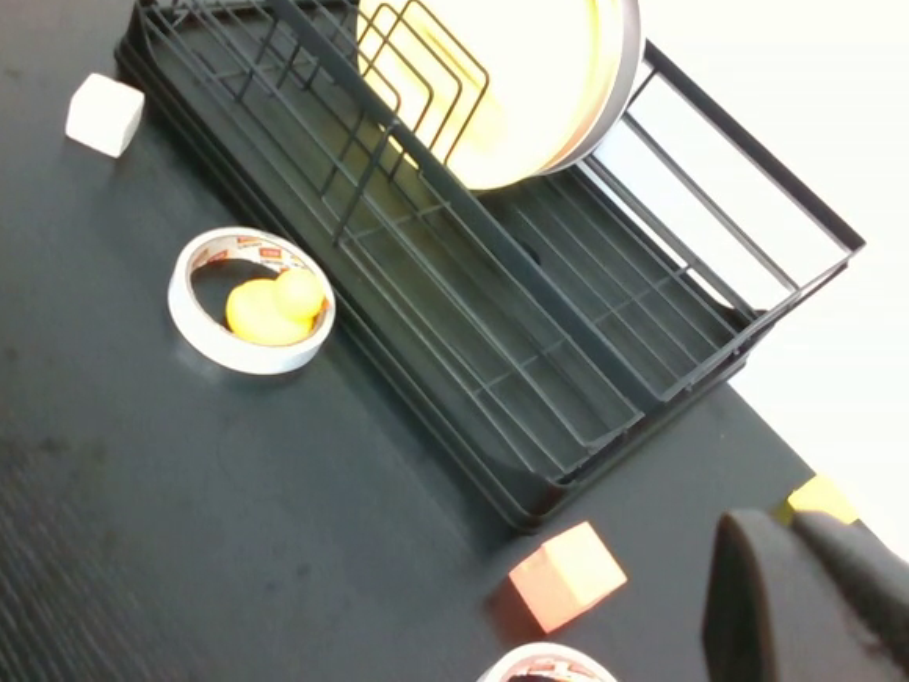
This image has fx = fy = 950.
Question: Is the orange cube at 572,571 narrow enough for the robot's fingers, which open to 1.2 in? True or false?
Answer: false

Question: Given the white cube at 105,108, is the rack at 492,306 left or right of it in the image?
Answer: right

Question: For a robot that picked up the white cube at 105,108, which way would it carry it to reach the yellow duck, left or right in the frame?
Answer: right

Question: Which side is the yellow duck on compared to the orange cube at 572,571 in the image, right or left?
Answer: left

